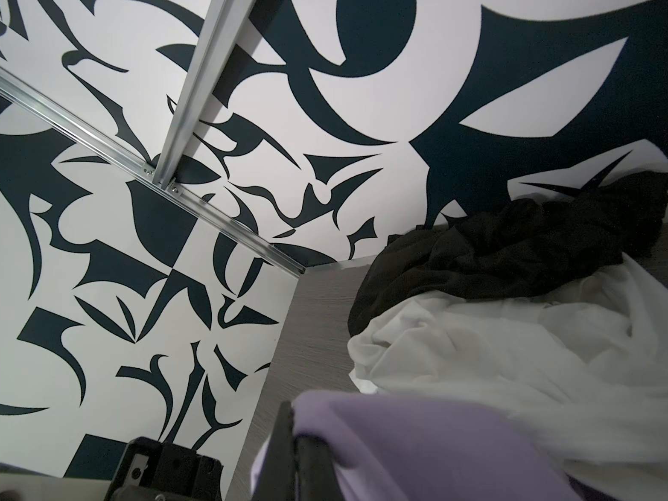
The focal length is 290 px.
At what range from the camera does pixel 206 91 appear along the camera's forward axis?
1.075 ft

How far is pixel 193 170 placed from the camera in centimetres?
54.9

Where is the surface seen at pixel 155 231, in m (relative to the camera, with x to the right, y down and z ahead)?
(-0.403, -0.040, 0.599)

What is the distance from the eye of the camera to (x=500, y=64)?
270 millimetres

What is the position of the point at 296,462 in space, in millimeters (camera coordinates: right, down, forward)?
(-10, 49, 70)

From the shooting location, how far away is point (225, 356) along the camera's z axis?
0.667 m

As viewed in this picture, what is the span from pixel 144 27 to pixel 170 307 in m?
0.488

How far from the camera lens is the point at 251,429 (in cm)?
60.6

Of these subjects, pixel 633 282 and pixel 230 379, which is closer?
pixel 633 282

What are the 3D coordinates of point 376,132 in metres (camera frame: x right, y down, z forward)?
(0.050, -0.136, 0.364)

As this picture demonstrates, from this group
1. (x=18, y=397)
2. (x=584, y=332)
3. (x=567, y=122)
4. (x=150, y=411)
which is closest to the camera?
(x=584, y=332)

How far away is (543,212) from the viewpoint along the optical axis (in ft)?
1.098

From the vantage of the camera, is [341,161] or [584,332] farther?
[341,161]

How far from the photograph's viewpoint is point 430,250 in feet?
1.323

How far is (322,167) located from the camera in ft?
1.458

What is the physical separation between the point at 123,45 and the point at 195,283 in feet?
1.459

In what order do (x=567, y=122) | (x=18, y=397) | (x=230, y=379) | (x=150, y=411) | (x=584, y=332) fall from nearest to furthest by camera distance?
1. (x=584, y=332)
2. (x=567, y=122)
3. (x=18, y=397)
4. (x=150, y=411)
5. (x=230, y=379)

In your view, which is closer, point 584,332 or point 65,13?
point 584,332

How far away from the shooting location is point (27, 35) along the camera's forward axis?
36.5cm

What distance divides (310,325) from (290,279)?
210mm

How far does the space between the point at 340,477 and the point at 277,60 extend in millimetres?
353

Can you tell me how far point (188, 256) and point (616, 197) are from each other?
2.262 ft

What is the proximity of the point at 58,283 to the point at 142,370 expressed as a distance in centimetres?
22.5
